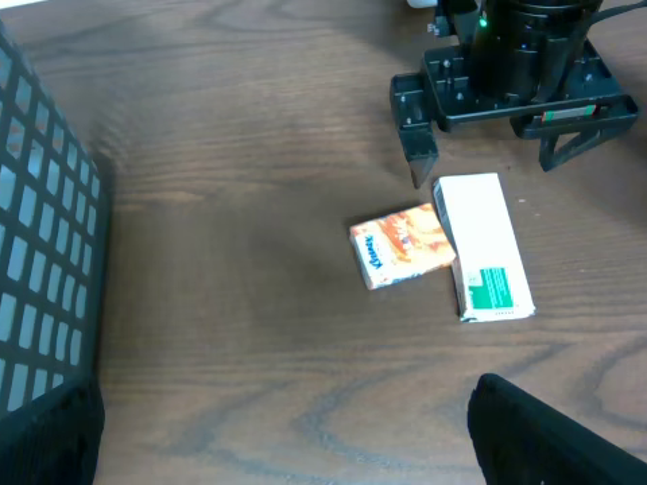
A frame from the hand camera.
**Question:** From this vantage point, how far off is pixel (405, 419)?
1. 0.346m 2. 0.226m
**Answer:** 1

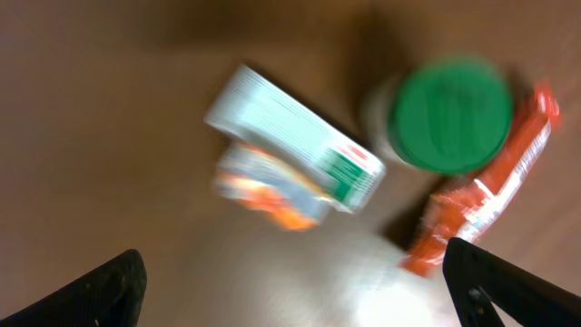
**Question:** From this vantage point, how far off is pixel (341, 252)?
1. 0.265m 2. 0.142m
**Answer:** 1

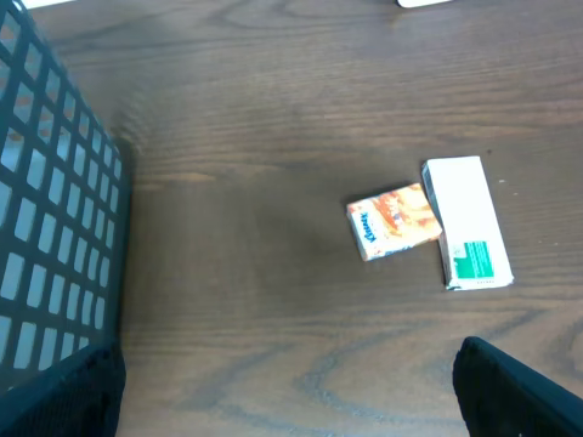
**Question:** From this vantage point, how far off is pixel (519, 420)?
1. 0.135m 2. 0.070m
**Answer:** 2

